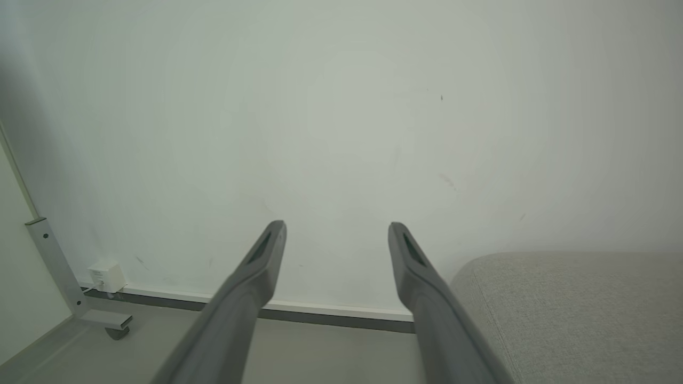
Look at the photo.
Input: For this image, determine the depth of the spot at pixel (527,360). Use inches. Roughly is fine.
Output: ~11 inches
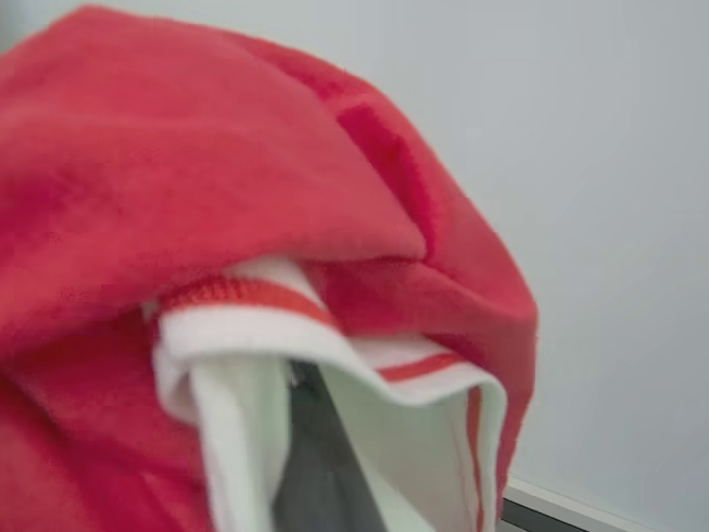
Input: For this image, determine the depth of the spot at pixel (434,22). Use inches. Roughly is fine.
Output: ~20 inches
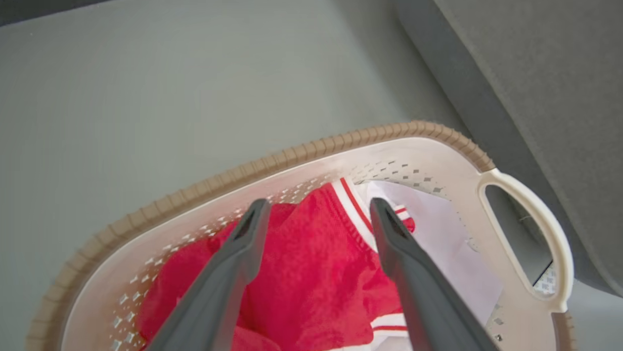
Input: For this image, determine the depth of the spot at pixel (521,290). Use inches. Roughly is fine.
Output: ~7 inches
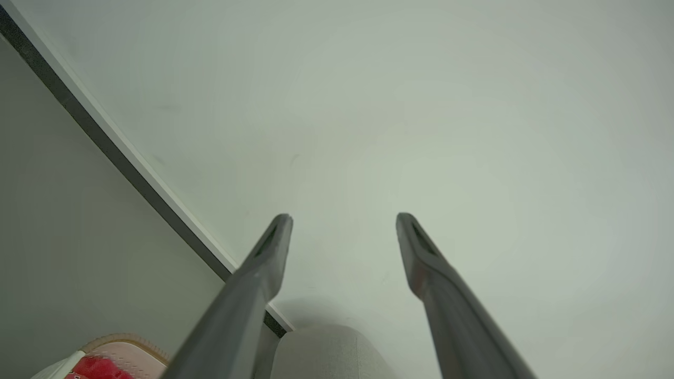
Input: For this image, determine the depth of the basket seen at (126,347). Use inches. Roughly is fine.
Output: ~14 inches
